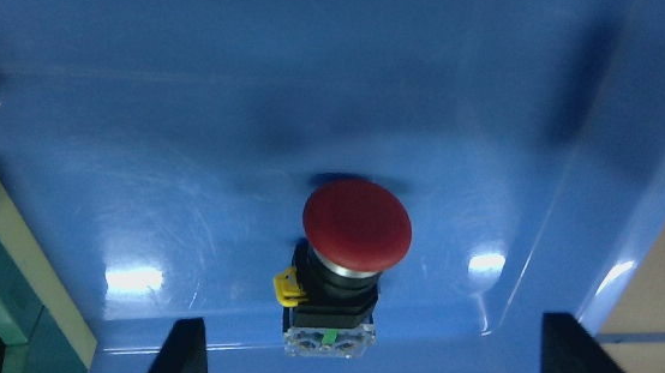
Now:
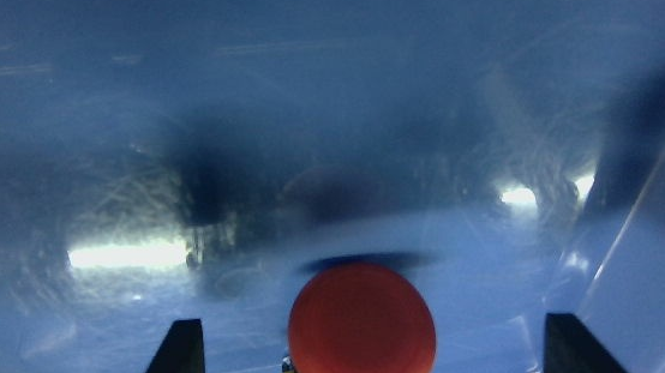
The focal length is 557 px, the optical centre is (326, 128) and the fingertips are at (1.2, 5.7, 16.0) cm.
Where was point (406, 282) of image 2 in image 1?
[394, 197]
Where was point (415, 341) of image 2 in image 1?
[398, 230]
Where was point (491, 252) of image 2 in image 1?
[459, 191]
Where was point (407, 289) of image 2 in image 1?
[395, 200]
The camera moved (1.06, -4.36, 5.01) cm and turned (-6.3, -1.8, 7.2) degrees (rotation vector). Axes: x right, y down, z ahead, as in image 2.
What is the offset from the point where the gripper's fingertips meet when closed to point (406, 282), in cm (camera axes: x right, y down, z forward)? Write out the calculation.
Same point in image 1: (394, 197)
Lens distortion: small
Without the rotation = (394, 197) rotated by (6.3, 1.8, -7.2) degrees = (416, 126)
Shift in y = 126 - 282 = -156 px
Pixels from centre = 126 - 128 = -2 px
Depth = (focal length * move down - pixels from centre * move ahead) / shift = (557 * (-4.36) - (-2) * 5.01) / (-156) = (-2428.52 - (-10.02)) / (-156) = -2418.5 / (-156) = 15.5 cm
Right of the camera = (x - centre x) * depth / focal length = (406 - 326) * 15.5 / 557 = 2.2 cm
Down from the camera = (y - centre y) * depth / focal length = (282 - 128) * 15.5 / 557 = 4.3 cm
From the fingertips = (right, down, depth) - fingertips = (2.2, 4.3, 15.5) - (1.2, 5.7, 16.0) = (1.0, -1.4, -0.5) cm
Would closing now pinch that exact spot? maybe
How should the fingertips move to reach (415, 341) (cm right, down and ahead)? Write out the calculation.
Same point in image 1: (398, 230)
Lens distortion: small
Without the rotation = (398, 230) rotated by (6.3, 1.8, -7.2) degrees = (423, 157)
Shift in y = 157 - 341 = -184 px
Pixels from centre = 157 - 128 = 29 px
Depth = (focal length * move down - pixels from centre * move ahead) / shift = (557 * (-4.36) - 29 * 5.01) / (-184) = (-2428.52 - 145.29) / (-184) = -2573.81 / (-184) = 14.0 cm
Right of the camera = (x - centre x) * depth / focal length = (415 - 326) * 14.0 / 557 = 2.2 cm
Down from the camera = (y - centre y) * depth / focal length = (341 - 128) * 14.0 / 557 = 5.4 cm
From the fingertips = (right, down, depth) - fingertips = (2.2, 5.4, 14.0) - (1.2, 5.7, 16.0) = (1.0, -0.3, -2.0) cm
Would closing now pinch that exact spot? yes
